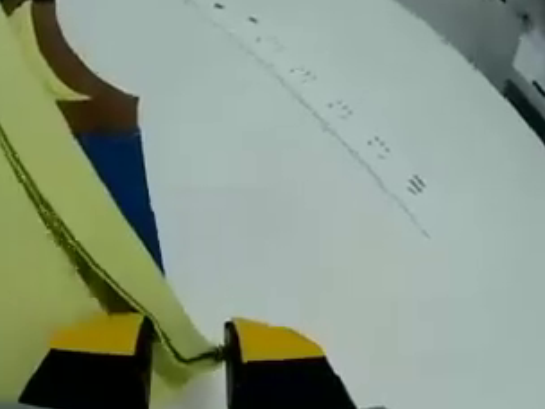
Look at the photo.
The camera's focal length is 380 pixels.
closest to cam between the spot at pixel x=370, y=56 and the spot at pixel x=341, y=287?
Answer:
spot at pixel x=341, y=287
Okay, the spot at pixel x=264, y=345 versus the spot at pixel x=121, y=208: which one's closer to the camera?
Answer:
spot at pixel x=264, y=345
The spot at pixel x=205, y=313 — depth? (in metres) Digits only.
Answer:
0.148
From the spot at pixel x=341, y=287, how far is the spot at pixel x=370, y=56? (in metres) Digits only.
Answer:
0.305
